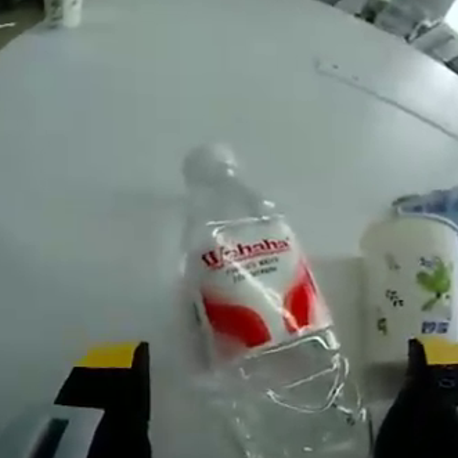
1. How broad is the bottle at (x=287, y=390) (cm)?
About 4.9 centimetres.
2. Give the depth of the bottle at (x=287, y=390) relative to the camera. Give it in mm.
Close to 139 millimetres.
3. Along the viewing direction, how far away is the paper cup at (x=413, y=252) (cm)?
It's roughly 14.6 centimetres from the lens.
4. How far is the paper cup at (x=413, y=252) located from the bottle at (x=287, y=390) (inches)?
Approximately 4.0 inches.
